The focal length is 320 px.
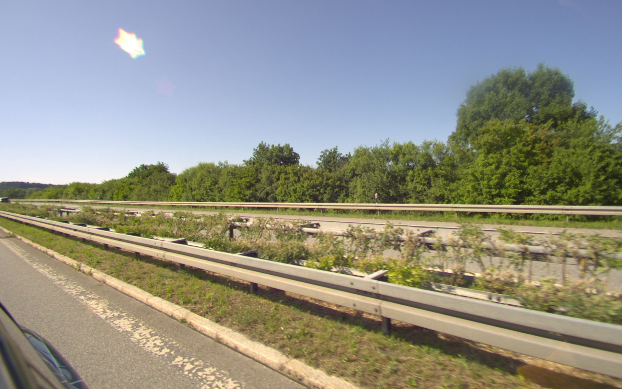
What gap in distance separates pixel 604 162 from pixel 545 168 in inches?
77.8

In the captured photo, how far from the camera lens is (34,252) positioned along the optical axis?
9.24 meters

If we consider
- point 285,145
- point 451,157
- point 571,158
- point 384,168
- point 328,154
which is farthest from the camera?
point 285,145

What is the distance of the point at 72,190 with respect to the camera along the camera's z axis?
6967 cm

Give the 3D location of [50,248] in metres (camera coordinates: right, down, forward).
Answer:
(-7.15, 1.50, 9.04)

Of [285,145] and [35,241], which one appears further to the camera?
[285,145]

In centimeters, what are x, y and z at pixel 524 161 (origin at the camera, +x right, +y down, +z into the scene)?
(1061, -148, 1569)

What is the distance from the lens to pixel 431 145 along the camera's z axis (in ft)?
61.6

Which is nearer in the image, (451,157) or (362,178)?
(451,157)

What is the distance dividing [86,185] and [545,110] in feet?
281

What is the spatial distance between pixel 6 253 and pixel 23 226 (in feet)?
27.2

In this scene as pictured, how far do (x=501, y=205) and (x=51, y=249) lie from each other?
17800 millimetres

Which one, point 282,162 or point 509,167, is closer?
point 509,167

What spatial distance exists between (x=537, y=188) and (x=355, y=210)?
33.8 ft

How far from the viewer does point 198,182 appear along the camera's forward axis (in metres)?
34.4

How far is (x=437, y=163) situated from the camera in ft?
61.9

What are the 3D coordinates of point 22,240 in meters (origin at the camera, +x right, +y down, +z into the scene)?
(-9.97, 1.60, 11.37)

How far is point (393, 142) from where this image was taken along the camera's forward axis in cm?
1995

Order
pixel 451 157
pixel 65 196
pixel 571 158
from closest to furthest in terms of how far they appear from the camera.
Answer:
1. pixel 571 158
2. pixel 451 157
3. pixel 65 196

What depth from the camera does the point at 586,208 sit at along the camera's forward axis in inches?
463

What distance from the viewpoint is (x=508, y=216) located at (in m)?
15.3

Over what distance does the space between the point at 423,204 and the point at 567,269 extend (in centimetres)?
1317

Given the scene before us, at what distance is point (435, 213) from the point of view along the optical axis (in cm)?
1782
